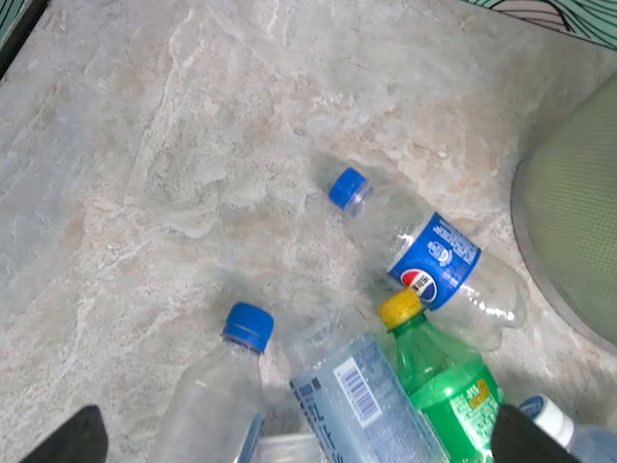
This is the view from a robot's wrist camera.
Operator: Which direction in the image, down or up, should the blue Pepsi label at (436, 264) be moved toward the green bottle at (452, 388)?
Robot: down
Operator: The gripper stays where it is. In which sideways direction in the picture should the green bottle at (452, 388) be moved to line up with it?
Robot: left
Operator: With the gripper held still, toward which side of the image should the blue Pepsi label at (436, 264) be moved to come in line with it?
Robot: left
